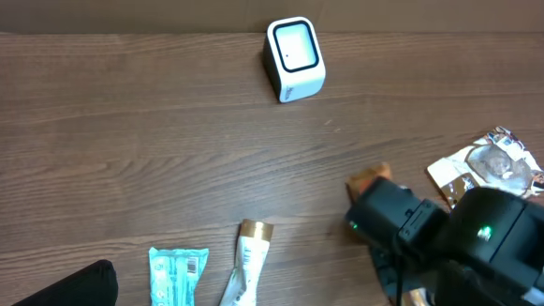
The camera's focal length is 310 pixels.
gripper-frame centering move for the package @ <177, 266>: left 136 mm / down 246 mm
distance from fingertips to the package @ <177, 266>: 384 mm
